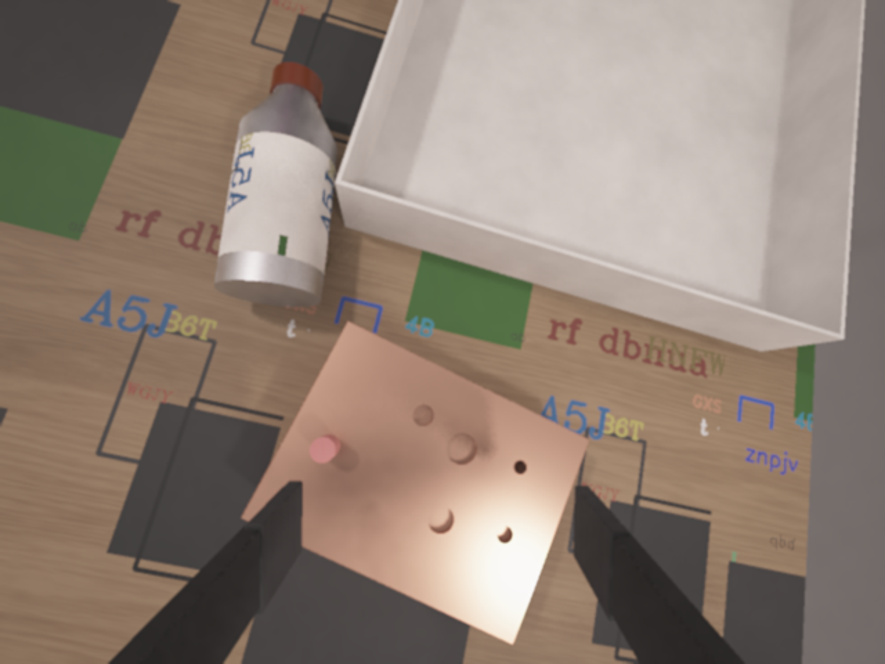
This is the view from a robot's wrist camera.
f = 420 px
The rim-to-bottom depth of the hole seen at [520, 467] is 1.3 cm.
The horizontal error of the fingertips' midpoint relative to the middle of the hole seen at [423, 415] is 3.6 cm.
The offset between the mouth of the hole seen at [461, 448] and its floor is 0.4 cm.
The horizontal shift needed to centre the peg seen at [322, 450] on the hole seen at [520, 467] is 9.9 cm.
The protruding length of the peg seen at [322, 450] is 1.9 cm.
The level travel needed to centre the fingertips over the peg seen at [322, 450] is 5.3 cm.
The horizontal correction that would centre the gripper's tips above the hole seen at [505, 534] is 4.7 cm.
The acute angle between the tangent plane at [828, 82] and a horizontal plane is 90°.
